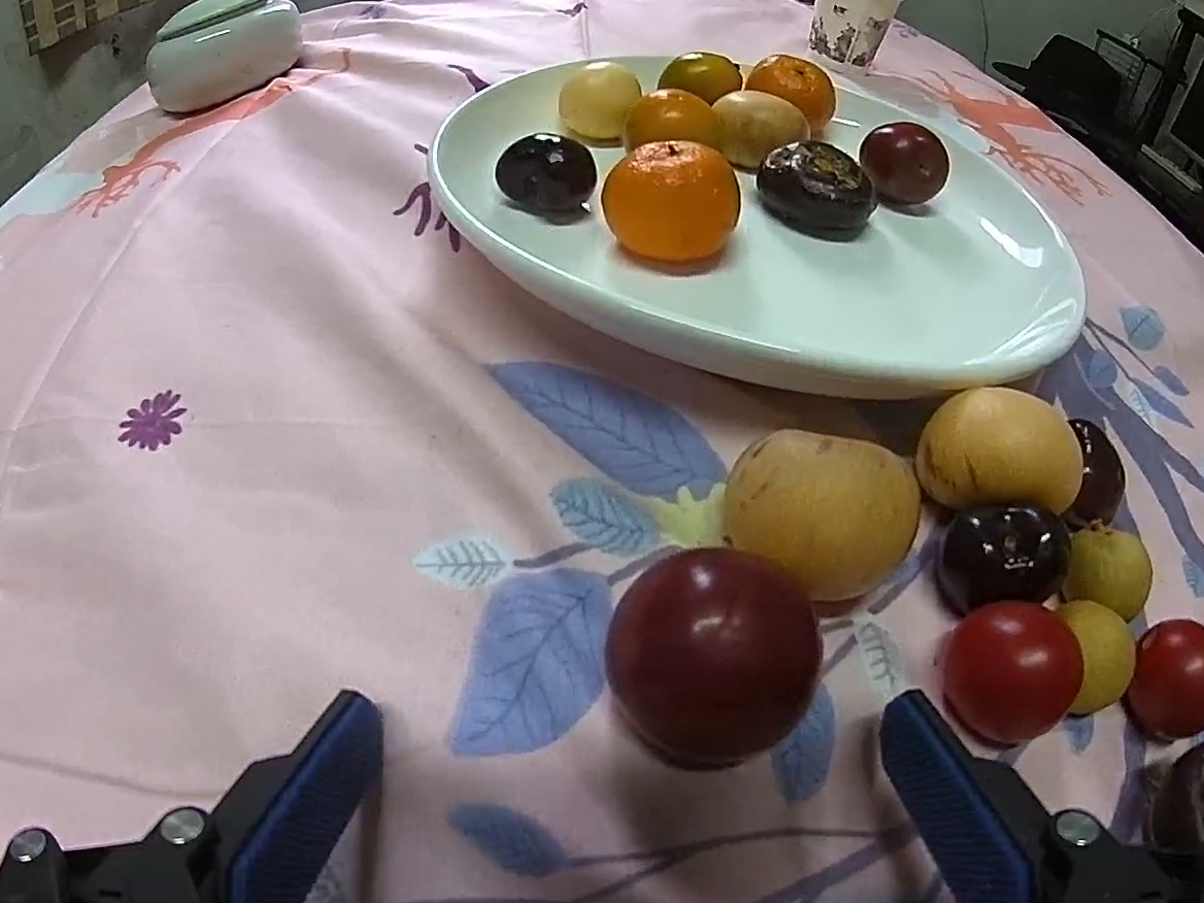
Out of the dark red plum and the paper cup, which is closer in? The dark red plum
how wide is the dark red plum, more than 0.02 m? Yes
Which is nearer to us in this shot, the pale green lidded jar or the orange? The orange
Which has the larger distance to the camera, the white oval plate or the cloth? The white oval plate
